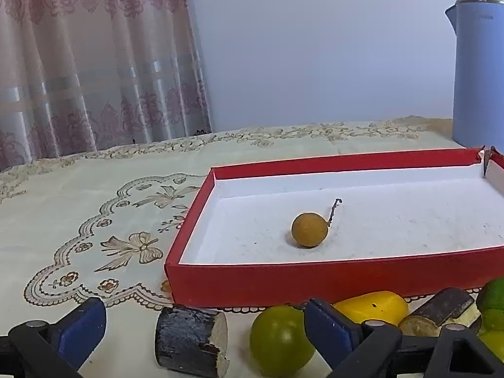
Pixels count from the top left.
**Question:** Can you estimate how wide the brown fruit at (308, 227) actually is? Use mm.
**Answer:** 27

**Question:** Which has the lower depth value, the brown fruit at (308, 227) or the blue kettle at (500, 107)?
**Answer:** brown fruit

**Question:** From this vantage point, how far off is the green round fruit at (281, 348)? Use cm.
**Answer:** 16.4

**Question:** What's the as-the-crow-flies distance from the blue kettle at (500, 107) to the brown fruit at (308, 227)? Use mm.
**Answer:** 393

